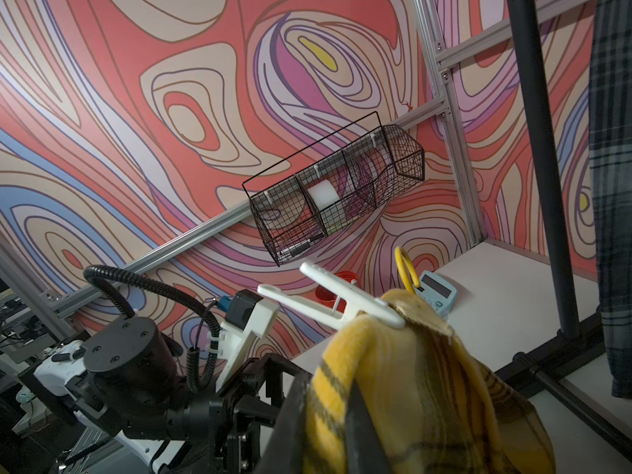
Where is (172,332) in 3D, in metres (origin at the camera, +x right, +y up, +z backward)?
(-0.359, -0.223, -0.683)

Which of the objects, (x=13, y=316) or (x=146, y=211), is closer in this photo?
(x=146, y=211)

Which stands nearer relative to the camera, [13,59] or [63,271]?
[13,59]

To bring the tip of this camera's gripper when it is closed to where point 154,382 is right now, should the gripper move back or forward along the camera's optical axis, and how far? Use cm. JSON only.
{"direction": "forward", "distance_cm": 15.8}

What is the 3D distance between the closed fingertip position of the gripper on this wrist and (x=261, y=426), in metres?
0.190

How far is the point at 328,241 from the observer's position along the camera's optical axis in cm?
71.3

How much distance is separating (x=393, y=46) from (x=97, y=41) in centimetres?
60.7

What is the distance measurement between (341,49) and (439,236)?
1.743 feet

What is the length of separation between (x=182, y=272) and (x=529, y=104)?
700 mm

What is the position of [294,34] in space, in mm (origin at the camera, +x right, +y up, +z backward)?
(-46, 409, -575)

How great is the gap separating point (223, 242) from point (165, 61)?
36.6 centimetres

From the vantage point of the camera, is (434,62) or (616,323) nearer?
(616,323)

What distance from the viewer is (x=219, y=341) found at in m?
0.250

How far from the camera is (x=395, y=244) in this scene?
75.1cm

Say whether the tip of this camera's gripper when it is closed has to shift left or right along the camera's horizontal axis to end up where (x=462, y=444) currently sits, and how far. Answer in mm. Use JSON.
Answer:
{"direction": "right", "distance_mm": 39}

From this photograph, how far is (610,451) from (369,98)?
681mm

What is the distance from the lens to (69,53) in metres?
0.514

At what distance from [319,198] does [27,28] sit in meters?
0.591

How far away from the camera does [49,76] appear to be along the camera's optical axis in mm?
517

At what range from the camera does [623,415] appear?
0.320m

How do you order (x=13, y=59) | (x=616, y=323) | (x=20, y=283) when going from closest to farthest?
(x=616, y=323) < (x=13, y=59) < (x=20, y=283)

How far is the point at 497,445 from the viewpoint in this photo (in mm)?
63

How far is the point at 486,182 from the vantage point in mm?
686

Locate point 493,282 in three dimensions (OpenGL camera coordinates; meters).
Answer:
(0.413, -0.098, -0.596)

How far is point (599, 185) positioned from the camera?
25.8cm

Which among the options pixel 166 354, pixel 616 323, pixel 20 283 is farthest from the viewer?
pixel 20 283

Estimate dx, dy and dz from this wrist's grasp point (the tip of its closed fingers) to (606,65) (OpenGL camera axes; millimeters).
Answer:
(247, 192, -127)
